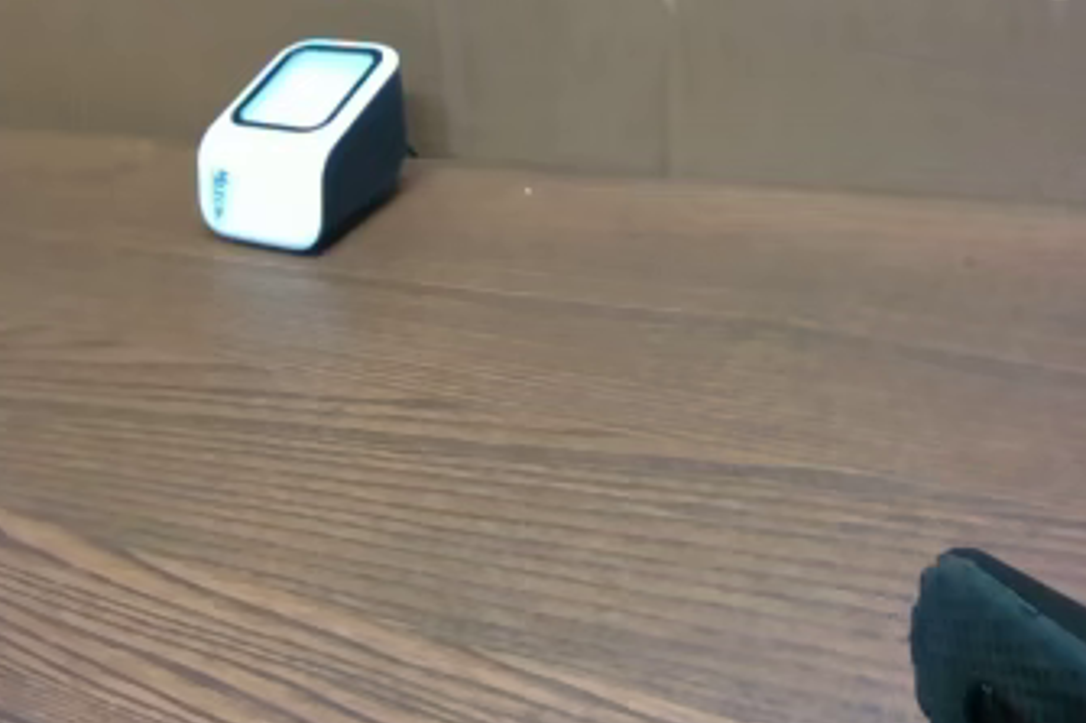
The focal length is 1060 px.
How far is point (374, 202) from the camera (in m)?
0.653
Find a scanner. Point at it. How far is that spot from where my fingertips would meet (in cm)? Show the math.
Where the fingertips would meet: pixel (410, 599), depth ≈ 9.5 cm
Scanner: pixel (303, 147), depth ≈ 58.4 cm
Forward = object depth − fingertip depth = 58.4 − 9.5 = 48.9 cm
Right of the fingertips ≈ -6.0 cm
Down from the fingertips ≈ -7.1 cm
Distance = √(forward² + right² + down²) = √(48.9² + (-6.0)² + (-7.1)²) = 49.8 cm
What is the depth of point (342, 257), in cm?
59.3
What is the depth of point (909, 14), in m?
0.552
